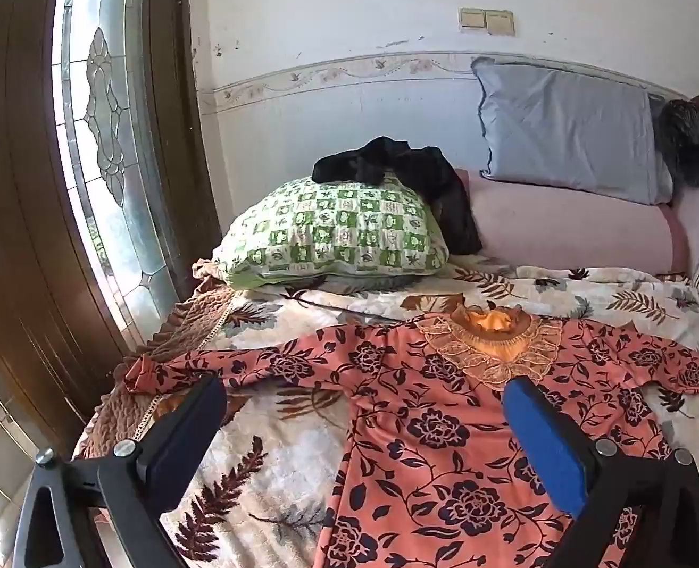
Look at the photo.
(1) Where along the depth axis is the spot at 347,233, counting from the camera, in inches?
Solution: Around 29.4 inches.
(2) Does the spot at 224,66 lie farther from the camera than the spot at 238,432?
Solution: Yes.
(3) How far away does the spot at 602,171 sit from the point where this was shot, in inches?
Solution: Around 29.9 inches.
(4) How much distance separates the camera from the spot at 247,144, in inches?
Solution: Around 47.6 inches.
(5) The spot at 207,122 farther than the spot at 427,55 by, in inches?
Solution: Around 9.0 inches.
